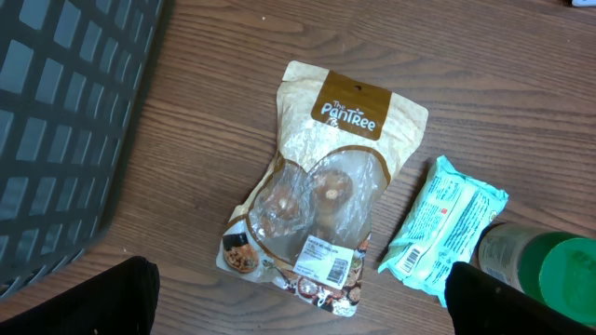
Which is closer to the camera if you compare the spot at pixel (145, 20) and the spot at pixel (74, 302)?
The spot at pixel (74, 302)
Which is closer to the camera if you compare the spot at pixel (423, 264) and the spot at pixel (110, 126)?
The spot at pixel (110, 126)
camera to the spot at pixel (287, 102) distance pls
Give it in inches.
About 11.8 inches
